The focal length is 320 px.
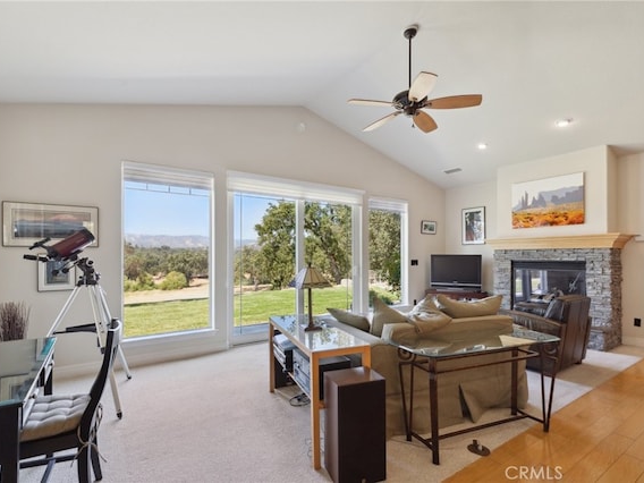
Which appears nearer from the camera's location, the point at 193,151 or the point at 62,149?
the point at 62,149

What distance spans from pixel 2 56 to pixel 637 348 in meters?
7.24

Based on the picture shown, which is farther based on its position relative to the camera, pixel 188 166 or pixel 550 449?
pixel 188 166

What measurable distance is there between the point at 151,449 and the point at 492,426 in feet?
7.66

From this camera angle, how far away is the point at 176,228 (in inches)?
161

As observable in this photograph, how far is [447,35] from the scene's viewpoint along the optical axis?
123 inches

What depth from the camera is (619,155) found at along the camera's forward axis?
4.45 m

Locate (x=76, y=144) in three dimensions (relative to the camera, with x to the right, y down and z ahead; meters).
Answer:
(-2.55, -1.01, 3.42)

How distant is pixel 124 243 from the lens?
12.3 ft

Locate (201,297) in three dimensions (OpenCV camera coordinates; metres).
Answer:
(-1.55, 0.72, 4.20)

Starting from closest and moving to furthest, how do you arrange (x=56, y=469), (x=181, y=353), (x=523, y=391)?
1. (x=56, y=469)
2. (x=523, y=391)
3. (x=181, y=353)

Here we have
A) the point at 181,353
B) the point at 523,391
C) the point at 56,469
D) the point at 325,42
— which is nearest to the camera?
the point at 56,469

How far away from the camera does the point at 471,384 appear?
2.39 meters

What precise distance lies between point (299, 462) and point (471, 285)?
4759 millimetres

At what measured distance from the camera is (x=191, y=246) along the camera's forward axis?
13.7 feet

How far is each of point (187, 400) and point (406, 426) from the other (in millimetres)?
1834

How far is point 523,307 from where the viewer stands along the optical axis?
12.2 feet

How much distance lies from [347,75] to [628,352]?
4.96m

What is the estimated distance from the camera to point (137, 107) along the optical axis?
3750 mm

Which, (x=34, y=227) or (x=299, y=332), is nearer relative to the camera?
(x=299, y=332)

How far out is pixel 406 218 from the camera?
621 centimetres

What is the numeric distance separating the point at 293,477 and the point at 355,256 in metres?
3.97

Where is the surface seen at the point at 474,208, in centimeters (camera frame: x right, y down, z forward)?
(295, -65, 622)
